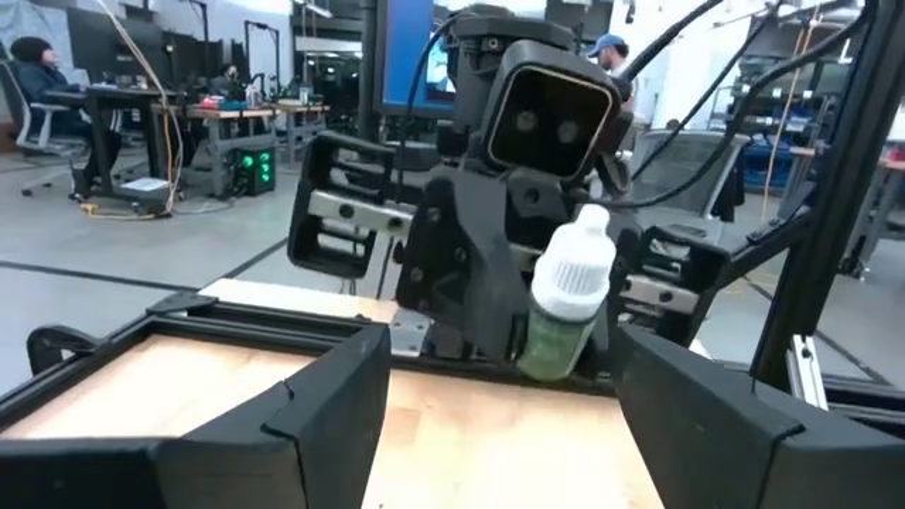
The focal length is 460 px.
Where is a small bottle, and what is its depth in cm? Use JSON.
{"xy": [570, 283], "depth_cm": 11.0}
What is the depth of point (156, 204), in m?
3.745
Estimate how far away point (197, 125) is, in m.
4.343
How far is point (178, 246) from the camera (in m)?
3.133
